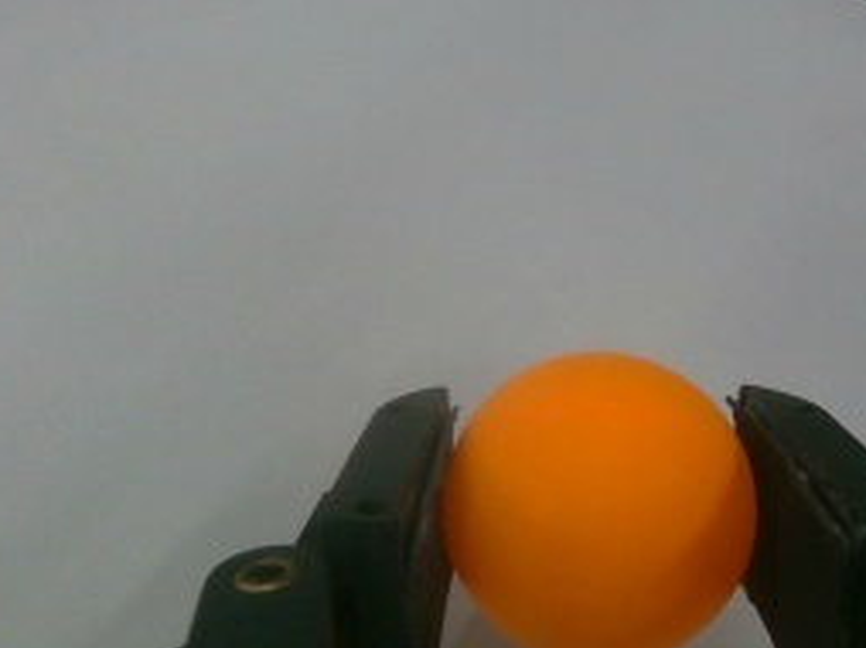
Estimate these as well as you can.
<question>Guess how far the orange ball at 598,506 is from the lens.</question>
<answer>6.8 centimeters</answer>
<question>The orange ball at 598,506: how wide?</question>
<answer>3.2 centimeters</answer>
